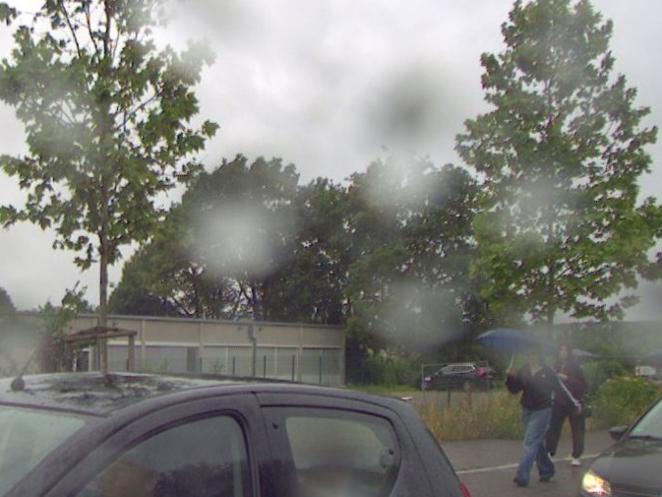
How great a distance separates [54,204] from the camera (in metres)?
13.4

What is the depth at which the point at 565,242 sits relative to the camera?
21.7 metres

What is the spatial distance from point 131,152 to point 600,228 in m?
13.3

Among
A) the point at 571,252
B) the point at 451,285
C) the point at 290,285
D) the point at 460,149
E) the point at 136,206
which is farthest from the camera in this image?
the point at 290,285

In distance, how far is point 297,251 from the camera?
7315 cm

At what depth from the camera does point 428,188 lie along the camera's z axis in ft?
223

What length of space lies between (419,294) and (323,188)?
12.8m

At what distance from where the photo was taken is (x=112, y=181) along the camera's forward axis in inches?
540

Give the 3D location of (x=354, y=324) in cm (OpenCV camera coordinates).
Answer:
(129, 457, 6372)

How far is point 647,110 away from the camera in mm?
21755

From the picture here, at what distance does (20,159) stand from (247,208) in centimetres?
6175

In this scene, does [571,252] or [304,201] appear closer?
[571,252]

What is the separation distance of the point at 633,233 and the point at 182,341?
37253 millimetres

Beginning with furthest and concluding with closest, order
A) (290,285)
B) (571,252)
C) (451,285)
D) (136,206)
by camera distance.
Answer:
(290,285), (451,285), (571,252), (136,206)

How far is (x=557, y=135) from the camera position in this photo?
22.2 metres

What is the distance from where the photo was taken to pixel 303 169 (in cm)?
8100

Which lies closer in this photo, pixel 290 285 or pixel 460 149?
pixel 460 149

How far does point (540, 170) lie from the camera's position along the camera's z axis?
73.8 ft

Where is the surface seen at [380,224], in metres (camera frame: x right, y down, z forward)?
(3.10, -1.51, 71.51)

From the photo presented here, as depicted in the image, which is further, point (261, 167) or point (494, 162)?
point (261, 167)

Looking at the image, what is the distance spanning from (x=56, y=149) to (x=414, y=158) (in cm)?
5981

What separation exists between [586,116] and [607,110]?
0.61m

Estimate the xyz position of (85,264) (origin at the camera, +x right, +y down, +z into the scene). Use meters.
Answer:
(-3.26, 0.16, 12.88)
